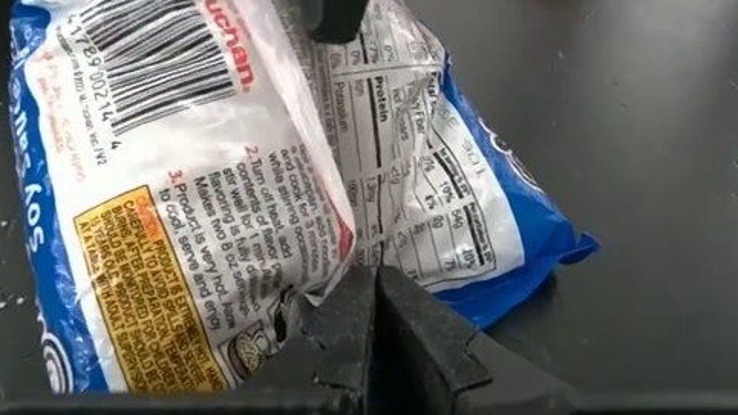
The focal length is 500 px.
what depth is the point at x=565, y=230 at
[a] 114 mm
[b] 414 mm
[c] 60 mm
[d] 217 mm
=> [a] 114 mm
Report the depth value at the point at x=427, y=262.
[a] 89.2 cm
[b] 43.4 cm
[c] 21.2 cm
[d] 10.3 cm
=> [d] 10.3 cm
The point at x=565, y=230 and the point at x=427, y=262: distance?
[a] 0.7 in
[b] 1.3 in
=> [b] 1.3 in
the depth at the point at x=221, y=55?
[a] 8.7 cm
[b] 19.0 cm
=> [a] 8.7 cm
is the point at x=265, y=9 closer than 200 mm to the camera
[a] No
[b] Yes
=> [b] Yes
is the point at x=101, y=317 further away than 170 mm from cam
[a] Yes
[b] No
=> [b] No
